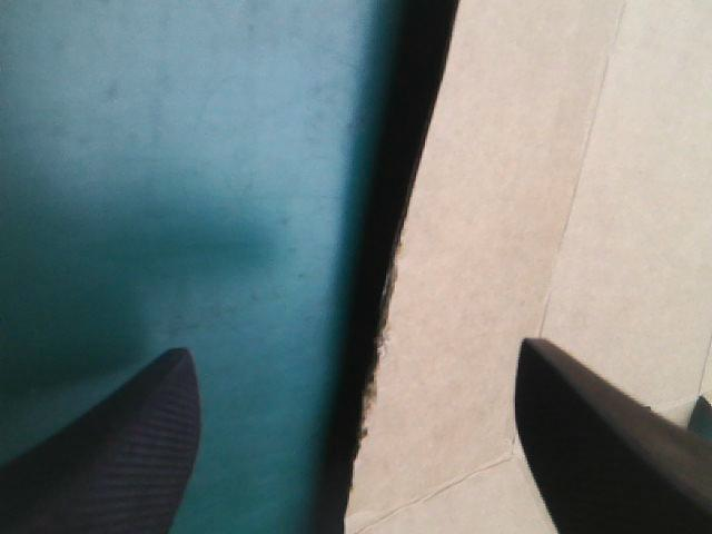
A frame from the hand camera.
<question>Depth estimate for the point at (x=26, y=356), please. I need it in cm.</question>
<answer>12.2 centimeters</answer>
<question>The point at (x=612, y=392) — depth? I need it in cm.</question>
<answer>9.3 centimeters</answer>
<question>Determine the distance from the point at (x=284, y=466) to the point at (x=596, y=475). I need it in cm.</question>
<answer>11.2 centimeters</answer>
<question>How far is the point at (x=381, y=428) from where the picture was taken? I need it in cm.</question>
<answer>18.9 centimeters</answer>
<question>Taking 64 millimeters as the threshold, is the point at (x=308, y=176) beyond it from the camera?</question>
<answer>yep</answer>
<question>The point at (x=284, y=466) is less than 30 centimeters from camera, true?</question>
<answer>yep</answer>
